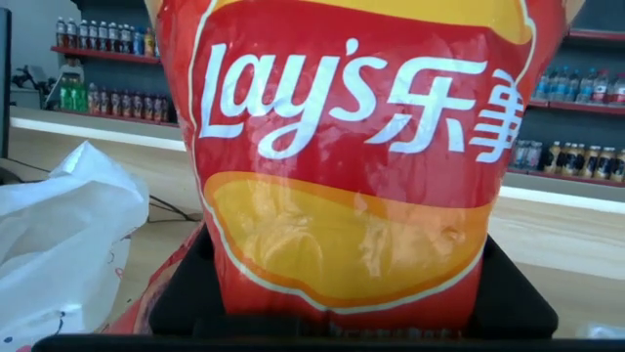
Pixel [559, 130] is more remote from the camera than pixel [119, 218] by 1.38m.
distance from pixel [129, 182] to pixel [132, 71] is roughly 1.90m
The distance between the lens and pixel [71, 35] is 1.75m.
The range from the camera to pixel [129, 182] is 0.35m.
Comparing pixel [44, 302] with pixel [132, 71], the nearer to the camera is pixel [44, 302].
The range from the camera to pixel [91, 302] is 0.26m.
